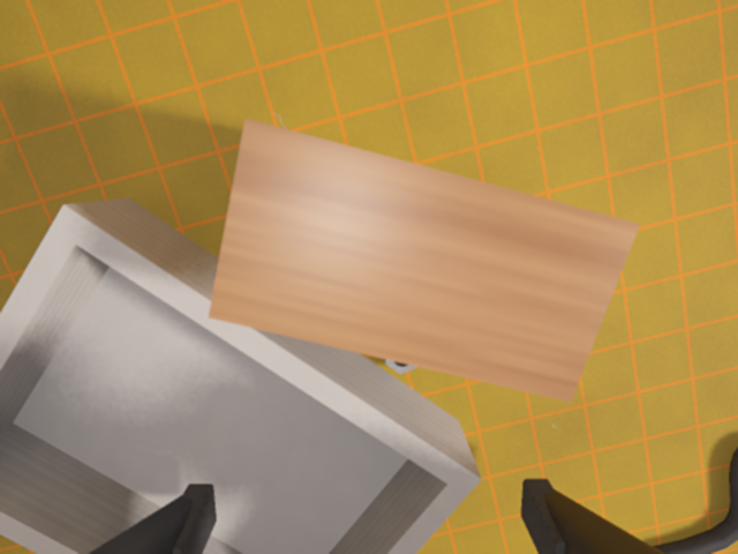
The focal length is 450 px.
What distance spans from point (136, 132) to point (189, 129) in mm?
14

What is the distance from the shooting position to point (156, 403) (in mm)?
138

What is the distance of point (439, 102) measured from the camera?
4.82 inches

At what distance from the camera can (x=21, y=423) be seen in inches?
5.44

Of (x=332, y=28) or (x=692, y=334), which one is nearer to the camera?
(x=332, y=28)

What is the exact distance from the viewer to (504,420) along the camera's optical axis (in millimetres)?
145

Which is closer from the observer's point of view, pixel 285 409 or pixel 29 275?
pixel 29 275

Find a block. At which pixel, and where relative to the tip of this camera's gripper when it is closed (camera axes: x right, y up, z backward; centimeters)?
(414, 263), offset (0.8, 6.9, 5.5)

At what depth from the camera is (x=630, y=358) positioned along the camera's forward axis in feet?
0.461

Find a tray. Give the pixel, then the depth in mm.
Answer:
[200, 410], 138 mm

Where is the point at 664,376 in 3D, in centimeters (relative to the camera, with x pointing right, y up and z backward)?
(9.4, -3.2, -14.2)

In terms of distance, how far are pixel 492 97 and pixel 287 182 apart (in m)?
0.074

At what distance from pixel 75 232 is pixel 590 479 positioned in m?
0.168

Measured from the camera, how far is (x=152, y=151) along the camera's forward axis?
0.124m

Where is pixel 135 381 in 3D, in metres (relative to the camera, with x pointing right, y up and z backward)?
(-0.071, -0.032, -0.136)

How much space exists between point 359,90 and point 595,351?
0.346 ft

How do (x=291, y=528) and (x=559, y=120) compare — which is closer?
(x=559, y=120)

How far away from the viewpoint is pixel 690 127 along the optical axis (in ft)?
0.411

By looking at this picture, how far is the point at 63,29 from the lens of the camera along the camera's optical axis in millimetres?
117
